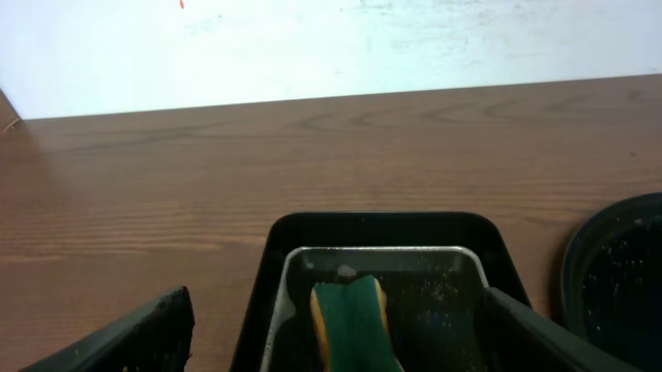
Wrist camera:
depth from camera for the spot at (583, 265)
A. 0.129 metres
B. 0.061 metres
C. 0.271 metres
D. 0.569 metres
C. 0.271 metres
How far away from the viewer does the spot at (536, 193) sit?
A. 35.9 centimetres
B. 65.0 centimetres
A. 35.9 centimetres
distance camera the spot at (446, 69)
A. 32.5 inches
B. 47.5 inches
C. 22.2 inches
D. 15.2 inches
C. 22.2 inches
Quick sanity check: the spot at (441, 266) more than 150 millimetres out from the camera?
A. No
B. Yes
B. Yes
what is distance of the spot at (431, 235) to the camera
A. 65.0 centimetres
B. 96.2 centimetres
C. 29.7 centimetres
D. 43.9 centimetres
C. 29.7 centimetres
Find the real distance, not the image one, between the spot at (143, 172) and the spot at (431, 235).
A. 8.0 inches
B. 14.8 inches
B. 14.8 inches
